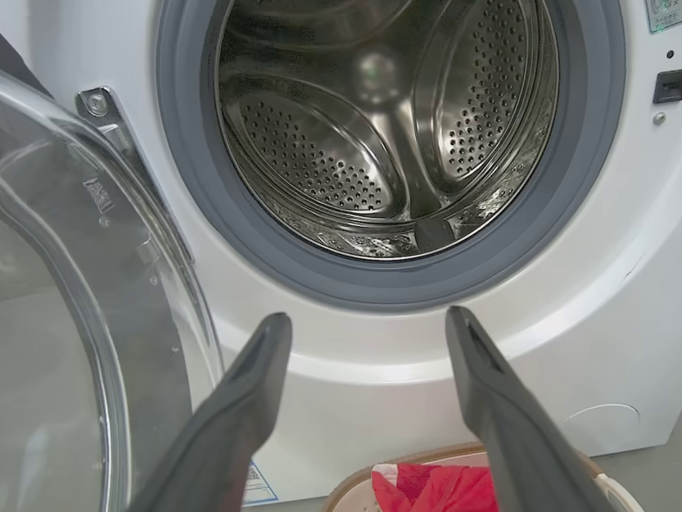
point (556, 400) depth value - 0.38 m
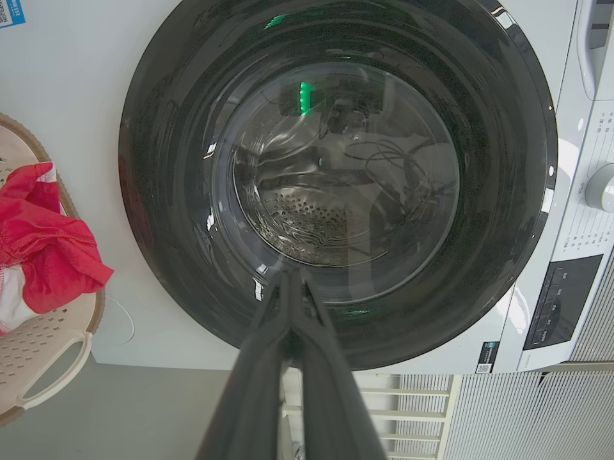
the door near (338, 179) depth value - 0.38 m
